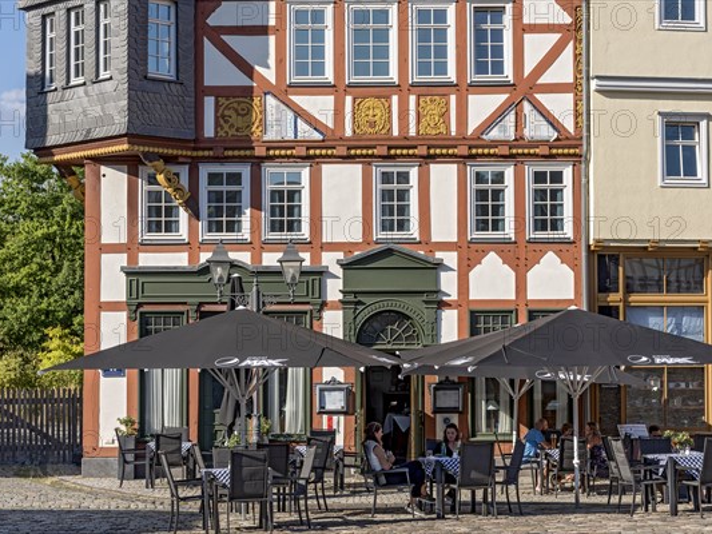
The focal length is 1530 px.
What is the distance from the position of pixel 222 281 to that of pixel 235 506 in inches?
136

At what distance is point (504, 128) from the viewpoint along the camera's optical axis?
2798 centimetres

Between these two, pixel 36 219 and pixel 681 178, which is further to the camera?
pixel 36 219

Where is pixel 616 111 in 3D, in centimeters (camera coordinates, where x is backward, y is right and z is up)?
(-2801, 479, 286)

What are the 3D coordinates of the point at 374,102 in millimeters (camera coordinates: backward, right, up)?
(-27983, 343, 3025)

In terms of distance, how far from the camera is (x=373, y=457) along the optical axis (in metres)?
20.5

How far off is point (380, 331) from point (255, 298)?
6665mm

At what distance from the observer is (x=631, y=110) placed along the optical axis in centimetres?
2812

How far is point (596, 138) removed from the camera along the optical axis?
27952 mm

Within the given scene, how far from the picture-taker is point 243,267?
27.7 meters

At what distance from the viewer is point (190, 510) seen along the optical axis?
21205 millimetres

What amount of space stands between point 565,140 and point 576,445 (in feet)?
27.5

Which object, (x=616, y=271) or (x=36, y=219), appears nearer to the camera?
(x=616, y=271)

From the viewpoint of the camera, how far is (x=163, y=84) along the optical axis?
27339 mm

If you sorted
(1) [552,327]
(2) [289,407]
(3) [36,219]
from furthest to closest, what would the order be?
(3) [36,219]
(2) [289,407]
(1) [552,327]

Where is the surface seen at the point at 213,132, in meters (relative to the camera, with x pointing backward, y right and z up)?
(-27.83, -2.60, 2.45)

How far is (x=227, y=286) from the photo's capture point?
27799 mm

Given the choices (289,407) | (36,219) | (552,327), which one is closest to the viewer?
(552,327)

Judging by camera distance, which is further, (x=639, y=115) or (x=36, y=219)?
(x=36, y=219)

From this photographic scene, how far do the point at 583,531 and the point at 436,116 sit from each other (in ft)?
38.7

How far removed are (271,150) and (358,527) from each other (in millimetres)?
10652

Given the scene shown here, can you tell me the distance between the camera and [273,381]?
2770 cm

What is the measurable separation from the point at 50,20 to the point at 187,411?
25.4ft
